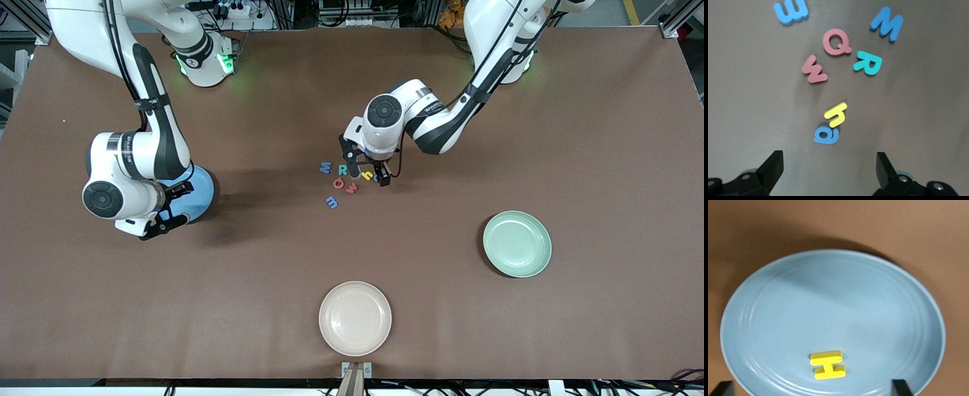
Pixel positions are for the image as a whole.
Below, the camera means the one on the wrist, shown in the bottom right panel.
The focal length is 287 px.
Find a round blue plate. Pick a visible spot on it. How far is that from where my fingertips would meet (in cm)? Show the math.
Where the fingertips would meet: at (813, 385), depth ≈ 16.4 cm
Round blue plate: at (890, 306), depth ≈ 24.9 cm
Forward = object depth - fingertip depth = 24.9 - 16.4 = 8.5 cm
Right of the fingertips ≈ 6.1 cm
Down from the fingertips ≈ -3.7 cm
Straight-line distance = sqrt(forward^2 + right^2 + down^2) = sqrt(8.5^2 + 6.1^2 + (-3.7)^2) = 11.1 cm
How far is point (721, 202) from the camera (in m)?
0.21
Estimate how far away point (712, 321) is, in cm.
26.8
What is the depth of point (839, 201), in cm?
21.3
